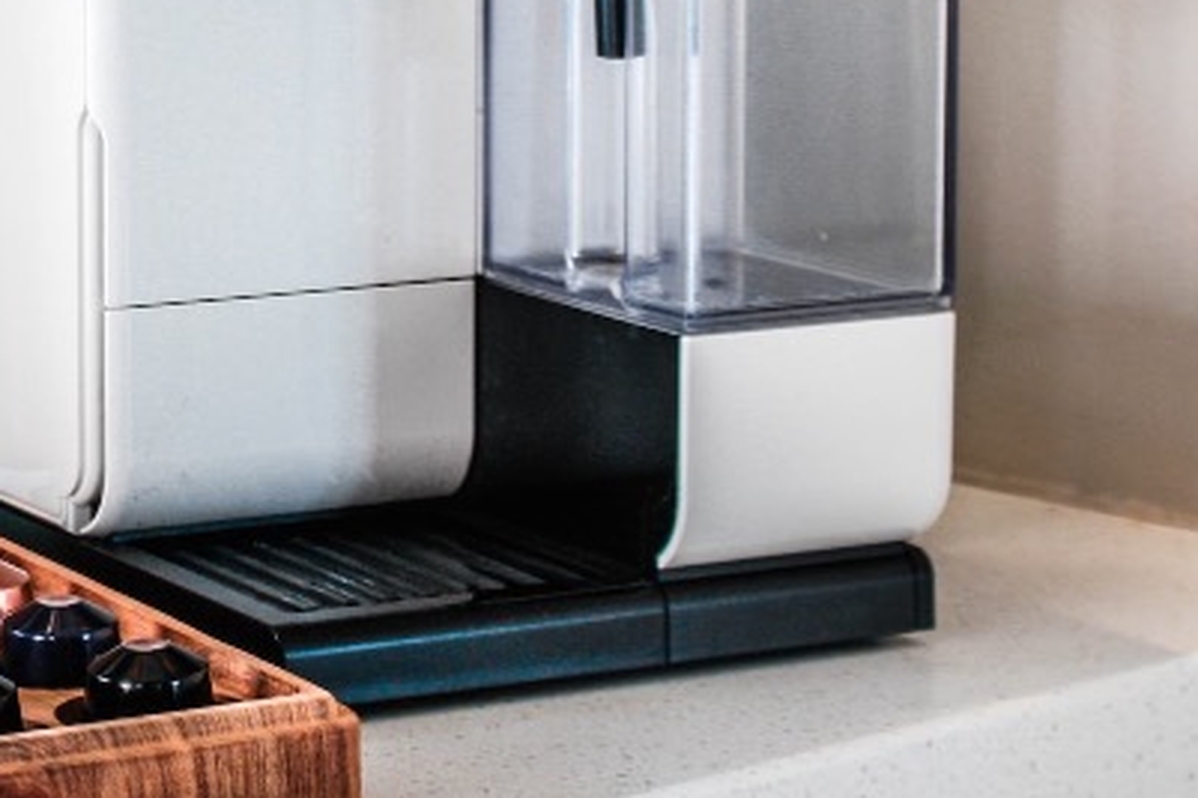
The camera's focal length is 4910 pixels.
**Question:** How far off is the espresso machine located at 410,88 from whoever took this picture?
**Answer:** 112.8 cm

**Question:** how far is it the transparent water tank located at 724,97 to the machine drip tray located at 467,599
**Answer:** 12.9 cm

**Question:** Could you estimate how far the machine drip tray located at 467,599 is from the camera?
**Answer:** 107.4 cm

